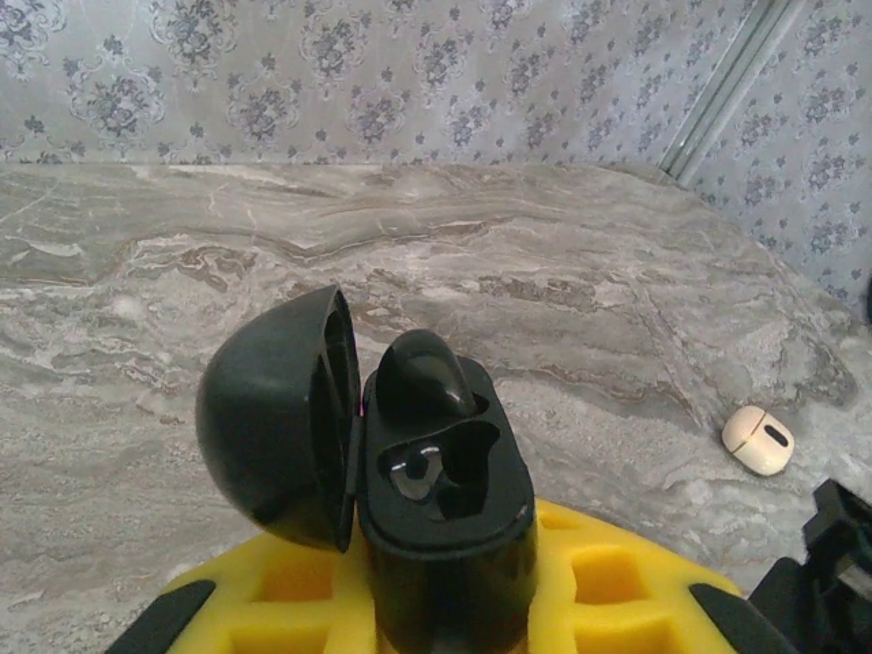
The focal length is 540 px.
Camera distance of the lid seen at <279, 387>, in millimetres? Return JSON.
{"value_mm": 55}
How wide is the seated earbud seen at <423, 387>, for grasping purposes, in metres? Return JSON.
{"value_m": 0.013}
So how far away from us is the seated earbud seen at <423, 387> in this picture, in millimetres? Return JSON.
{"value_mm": 76}
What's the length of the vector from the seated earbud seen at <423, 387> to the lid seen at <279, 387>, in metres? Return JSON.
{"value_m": 0.025}
